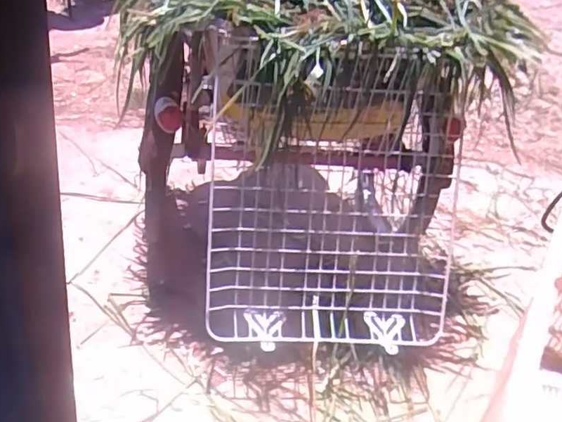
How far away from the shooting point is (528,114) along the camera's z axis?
8.578 feet

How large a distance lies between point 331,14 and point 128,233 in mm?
717

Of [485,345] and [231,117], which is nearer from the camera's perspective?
[231,117]

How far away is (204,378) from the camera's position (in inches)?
40.97

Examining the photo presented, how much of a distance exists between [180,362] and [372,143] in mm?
557

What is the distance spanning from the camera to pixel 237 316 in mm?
995

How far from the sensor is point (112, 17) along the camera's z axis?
8.081 ft

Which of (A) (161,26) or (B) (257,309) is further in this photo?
(B) (257,309)

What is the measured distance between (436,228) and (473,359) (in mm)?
410

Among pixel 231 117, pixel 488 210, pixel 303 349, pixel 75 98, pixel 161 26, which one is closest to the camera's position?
pixel 161 26

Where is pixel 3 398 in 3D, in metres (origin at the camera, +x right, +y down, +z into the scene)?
(-0.199, 0.134, 0.372)

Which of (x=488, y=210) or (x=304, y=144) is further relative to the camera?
(x=488, y=210)

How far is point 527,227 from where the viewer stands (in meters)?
1.706

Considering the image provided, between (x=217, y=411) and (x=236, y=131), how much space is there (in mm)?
503

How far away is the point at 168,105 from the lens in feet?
3.200

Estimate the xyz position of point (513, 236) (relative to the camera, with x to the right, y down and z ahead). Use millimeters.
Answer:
(614, 71, 1642)

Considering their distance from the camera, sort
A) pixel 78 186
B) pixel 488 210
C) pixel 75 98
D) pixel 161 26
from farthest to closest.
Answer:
1. pixel 75 98
2. pixel 488 210
3. pixel 78 186
4. pixel 161 26

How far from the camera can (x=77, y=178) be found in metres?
1.464

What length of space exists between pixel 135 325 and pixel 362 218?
0.497 metres

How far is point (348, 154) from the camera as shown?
1.108 metres

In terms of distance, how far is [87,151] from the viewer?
1603 millimetres

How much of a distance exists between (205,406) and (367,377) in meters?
0.332

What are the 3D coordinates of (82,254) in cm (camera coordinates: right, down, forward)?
(-47.6, 10.3, 127.6)
